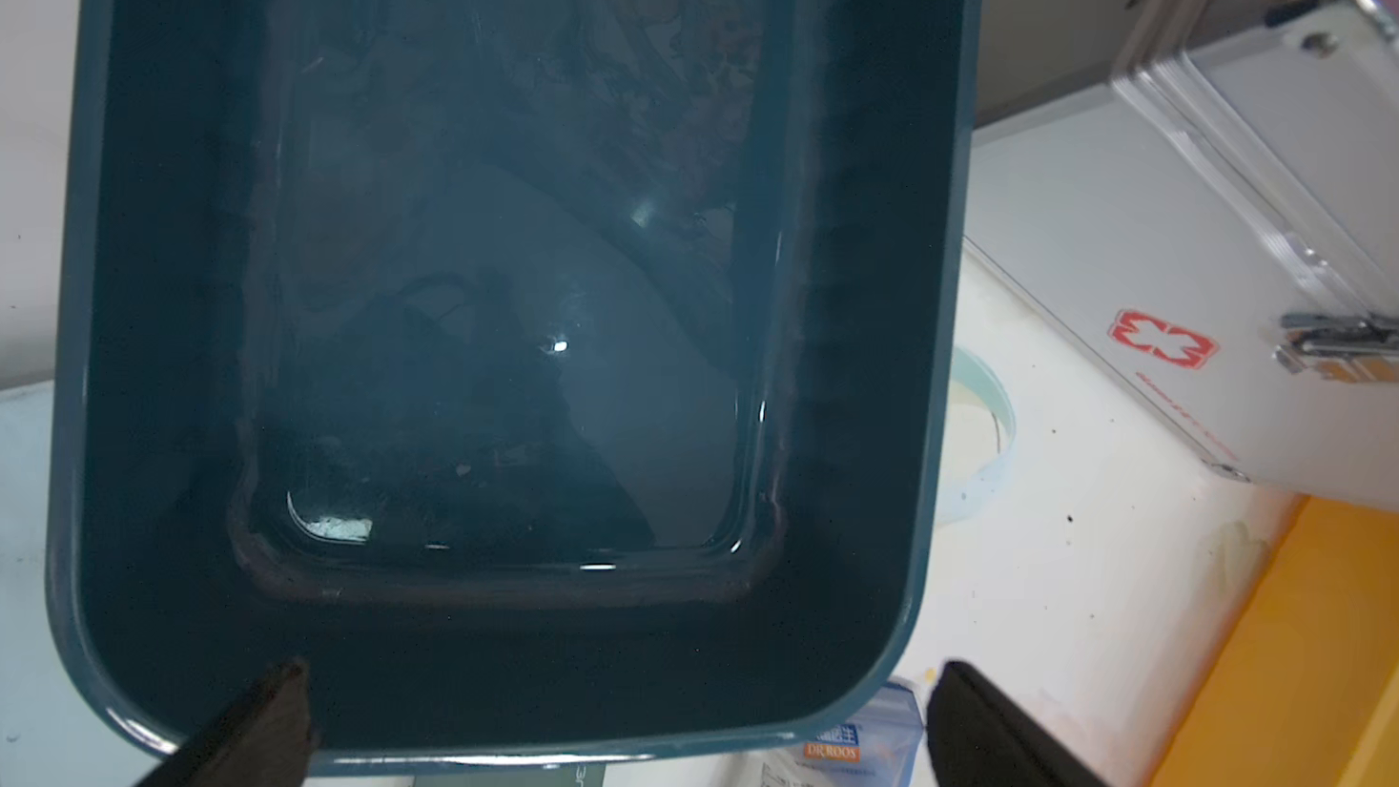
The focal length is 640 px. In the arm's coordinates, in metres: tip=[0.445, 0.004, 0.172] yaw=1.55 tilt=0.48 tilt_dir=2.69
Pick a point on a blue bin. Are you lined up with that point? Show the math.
Blue bin: pixel (523, 65)
Where the gripper would land: (541, 465)
Gap right in the picture ≈ -0.005 m
Gap up in the picture ≈ 0.143 m
Picture right, in the arm's axes = (cos(yaw), sin(yaw)) = (cos(1.55), sin(1.55)) = (0.021, 1.000)
Picture up, in the arm's axes = (-sin(yaw), cos(yaw)) = (-1.000, 0.021)
Move = gap right · picture right + gap up · picture up = -0.005 · (0.021, 1.000) + 0.143 · (-1.000, 0.021) = (-0.143, -0.002) m
Goal = tip + move = (0.445, 0.004) + (-0.143, -0.002) = (0.302, 0.002) m
Length of the move = √((-0.143)² + (-0.002)²) = 0.143 m
Lined up (within 0.02 m)? 0.143 ≥ 0.02, so no
